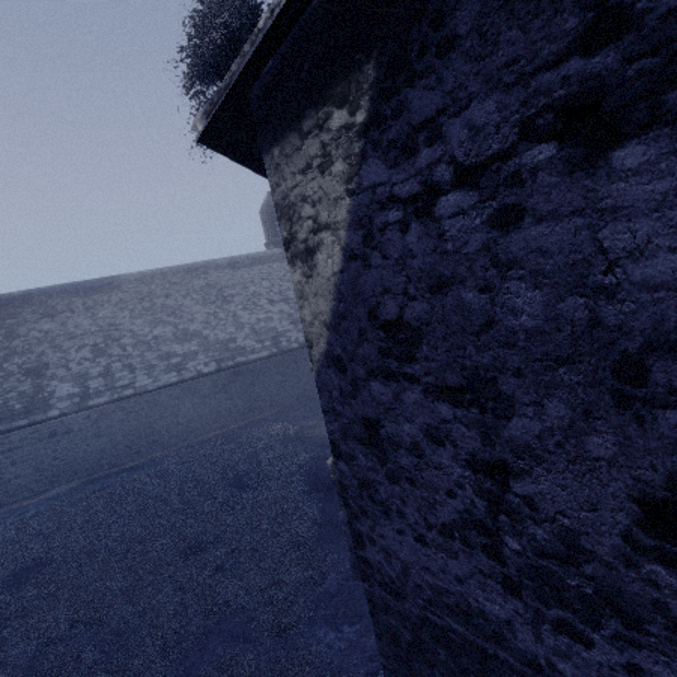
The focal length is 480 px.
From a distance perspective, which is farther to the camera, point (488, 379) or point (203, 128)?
point (203, 128)

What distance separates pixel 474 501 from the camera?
338cm

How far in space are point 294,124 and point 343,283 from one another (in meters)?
1.49

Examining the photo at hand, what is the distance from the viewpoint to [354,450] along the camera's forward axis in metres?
4.63

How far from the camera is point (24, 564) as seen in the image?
1271cm

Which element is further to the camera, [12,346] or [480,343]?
[12,346]

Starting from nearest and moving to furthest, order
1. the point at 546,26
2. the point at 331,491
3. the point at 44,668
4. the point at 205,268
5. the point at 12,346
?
the point at 546,26, the point at 44,668, the point at 331,491, the point at 12,346, the point at 205,268

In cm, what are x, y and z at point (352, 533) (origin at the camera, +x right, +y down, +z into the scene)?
(13, 196, 508)

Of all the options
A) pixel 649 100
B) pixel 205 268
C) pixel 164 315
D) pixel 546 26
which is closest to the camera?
pixel 649 100

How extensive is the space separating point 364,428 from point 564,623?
6.39 ft

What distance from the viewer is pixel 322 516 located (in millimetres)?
11231

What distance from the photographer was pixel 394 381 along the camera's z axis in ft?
12.5

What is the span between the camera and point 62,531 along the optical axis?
1395cm

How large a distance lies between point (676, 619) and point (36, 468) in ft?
74.3

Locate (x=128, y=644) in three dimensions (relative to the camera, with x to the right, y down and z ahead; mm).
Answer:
(-3508, 5047, 8242)

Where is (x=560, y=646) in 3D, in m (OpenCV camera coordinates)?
(1.31, 1.81, 3.08)

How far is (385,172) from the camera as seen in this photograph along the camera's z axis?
327cm

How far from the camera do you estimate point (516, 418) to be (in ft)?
9.48

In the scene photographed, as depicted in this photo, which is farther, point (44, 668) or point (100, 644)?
point (100, 644)

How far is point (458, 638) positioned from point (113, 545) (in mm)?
11289

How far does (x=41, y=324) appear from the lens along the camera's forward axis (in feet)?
76.9

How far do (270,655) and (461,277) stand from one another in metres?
6.65

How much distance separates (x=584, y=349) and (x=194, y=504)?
13.2 metres
